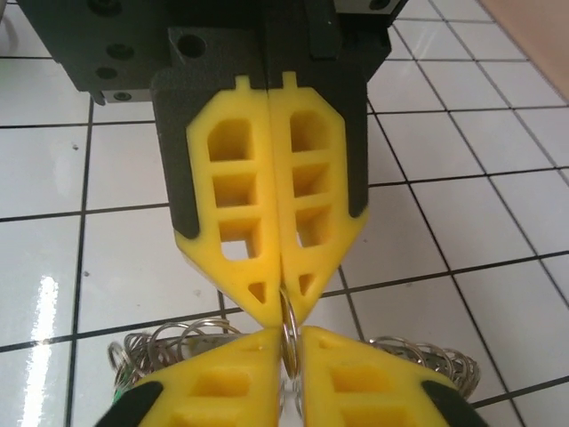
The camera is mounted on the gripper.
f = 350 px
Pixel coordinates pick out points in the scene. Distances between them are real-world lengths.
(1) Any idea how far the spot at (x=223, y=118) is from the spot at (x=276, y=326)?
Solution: ~55 millimeters
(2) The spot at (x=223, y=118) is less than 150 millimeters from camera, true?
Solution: yes
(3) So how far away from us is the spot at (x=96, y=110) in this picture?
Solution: ~341 millimeters
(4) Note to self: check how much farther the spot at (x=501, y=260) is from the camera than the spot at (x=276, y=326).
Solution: ~233 millimeters
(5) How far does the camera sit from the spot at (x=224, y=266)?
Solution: ~87 millimeters
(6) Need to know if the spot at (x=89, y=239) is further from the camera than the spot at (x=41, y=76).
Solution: no
